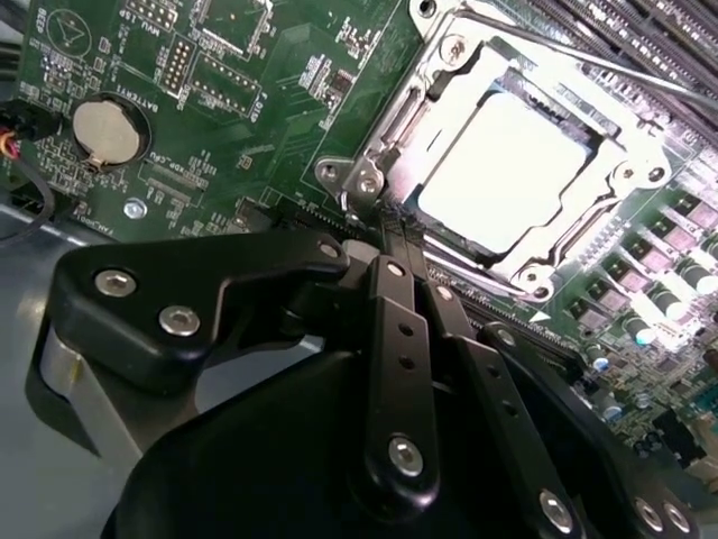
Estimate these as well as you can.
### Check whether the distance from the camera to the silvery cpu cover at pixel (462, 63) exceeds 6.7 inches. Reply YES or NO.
NO

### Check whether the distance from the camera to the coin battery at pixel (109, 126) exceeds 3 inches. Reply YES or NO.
YES

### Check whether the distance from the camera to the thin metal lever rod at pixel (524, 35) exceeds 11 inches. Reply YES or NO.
NO

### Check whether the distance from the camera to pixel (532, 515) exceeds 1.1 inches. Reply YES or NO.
YES

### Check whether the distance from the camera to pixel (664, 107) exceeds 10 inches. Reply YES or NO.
NO

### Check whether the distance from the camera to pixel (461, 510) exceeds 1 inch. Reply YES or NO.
YES

